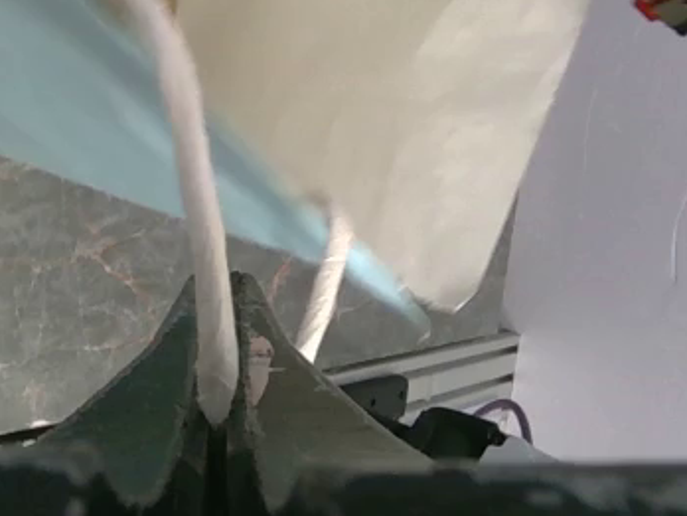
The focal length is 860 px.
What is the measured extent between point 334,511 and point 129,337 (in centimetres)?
48.0

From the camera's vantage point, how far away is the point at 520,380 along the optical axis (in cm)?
90.5

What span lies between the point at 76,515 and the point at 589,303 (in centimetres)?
85.7

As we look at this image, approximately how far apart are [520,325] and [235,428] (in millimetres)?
834

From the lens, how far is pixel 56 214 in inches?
17.19

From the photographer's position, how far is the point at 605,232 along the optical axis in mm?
840

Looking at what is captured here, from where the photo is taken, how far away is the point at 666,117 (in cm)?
79.9

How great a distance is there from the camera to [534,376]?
89.4 cm

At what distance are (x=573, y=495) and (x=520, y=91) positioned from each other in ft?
0.751

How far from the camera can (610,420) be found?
85.1cm

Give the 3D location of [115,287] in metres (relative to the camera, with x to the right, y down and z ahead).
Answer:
(-0.131, 0.017, 0.479)

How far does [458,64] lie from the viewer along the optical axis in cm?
24.3

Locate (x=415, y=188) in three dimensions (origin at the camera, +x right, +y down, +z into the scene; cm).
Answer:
(1.9, -1.9, 23.6)

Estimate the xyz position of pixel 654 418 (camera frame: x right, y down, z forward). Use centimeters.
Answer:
(27.7, 14.2, 82.6)

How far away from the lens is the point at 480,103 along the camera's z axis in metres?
0.246

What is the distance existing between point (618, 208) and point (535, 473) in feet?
2.737

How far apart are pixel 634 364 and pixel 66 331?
1.847ft

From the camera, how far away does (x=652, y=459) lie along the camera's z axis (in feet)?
2.723
